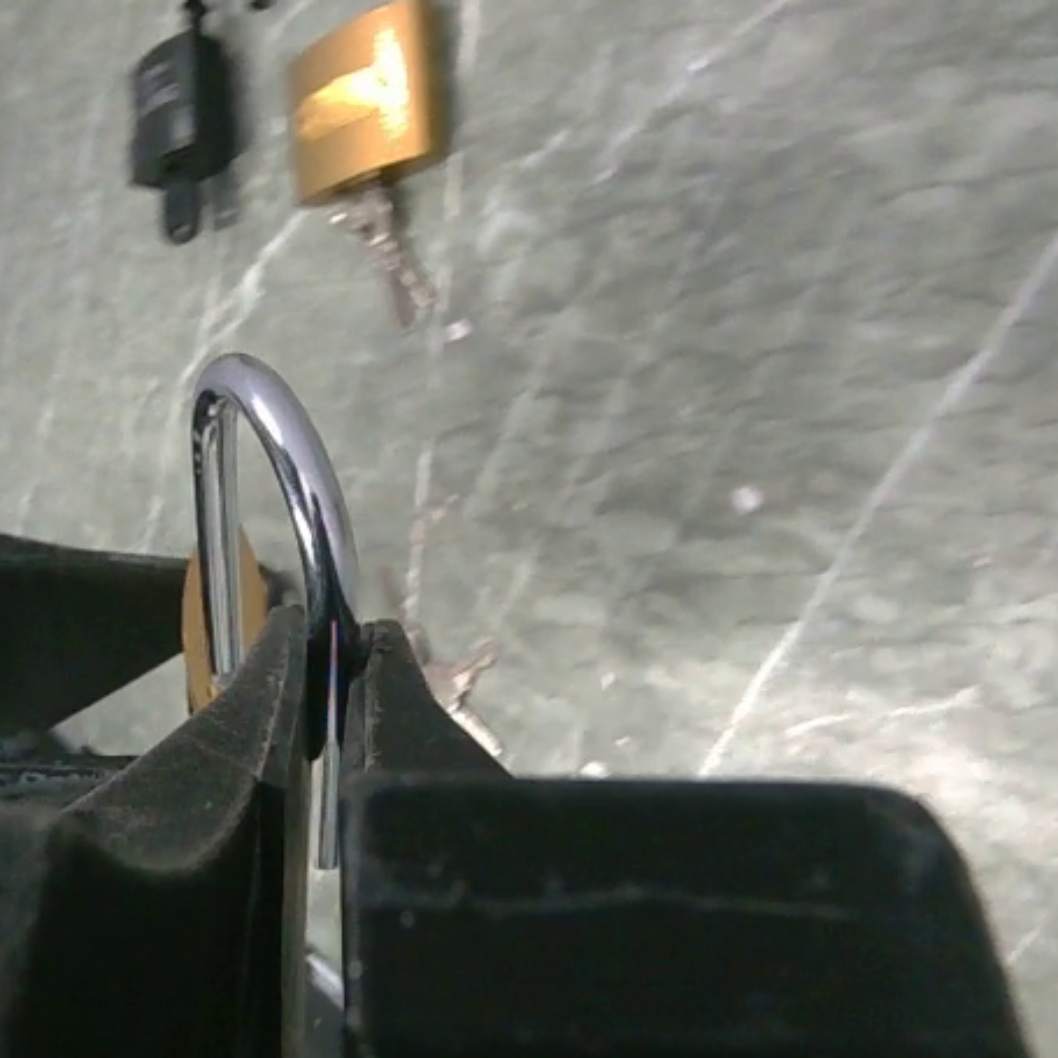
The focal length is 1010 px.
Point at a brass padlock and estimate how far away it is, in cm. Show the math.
Location: (359, 77)
Edges: (353, 18), (371, 178)
Size in pixels = √((371 - 353)² + (178 - 18)²) = 161 px
Actual size ≈ 5.3 cm
Distance from the camera = focal length × actual size / size in pixels = 1010 × 5.3 / 161 = 33.2 cm
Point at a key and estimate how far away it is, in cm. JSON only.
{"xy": [366, 212], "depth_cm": 34.1}
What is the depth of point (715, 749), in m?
0.26
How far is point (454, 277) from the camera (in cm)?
32.3
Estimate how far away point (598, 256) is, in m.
0.28
